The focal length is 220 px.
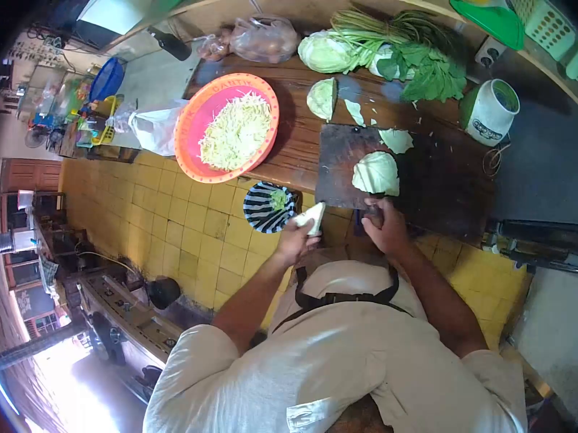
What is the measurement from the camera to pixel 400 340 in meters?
0.201

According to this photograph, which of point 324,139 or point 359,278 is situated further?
point 324,139

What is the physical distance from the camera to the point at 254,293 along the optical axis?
1.399 feet

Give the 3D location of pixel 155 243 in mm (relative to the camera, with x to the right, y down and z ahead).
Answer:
(-1306, 249, 1881)

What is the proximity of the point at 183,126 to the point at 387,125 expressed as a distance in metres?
0.614

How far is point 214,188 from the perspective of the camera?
1.653 meters

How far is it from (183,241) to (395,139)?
1.769 meters

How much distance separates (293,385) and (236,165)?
22.34 inches

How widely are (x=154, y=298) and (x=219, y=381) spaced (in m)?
2.128

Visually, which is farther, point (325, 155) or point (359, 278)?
point (325, 155)

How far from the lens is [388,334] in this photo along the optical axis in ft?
0.698

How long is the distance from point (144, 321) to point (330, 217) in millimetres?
1462

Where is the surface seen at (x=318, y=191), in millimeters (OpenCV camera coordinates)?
(82, -71, 625)

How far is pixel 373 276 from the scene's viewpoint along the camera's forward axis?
13.70 inches

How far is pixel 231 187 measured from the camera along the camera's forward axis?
1.596 meters

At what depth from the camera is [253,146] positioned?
0.593 m

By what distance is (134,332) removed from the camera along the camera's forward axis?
103.1cm

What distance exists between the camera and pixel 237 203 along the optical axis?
1587mm

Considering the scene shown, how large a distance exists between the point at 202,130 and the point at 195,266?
1403 millimetres

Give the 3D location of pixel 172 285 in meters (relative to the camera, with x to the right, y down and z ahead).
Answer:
(-1.135, 0.654, 1.868)
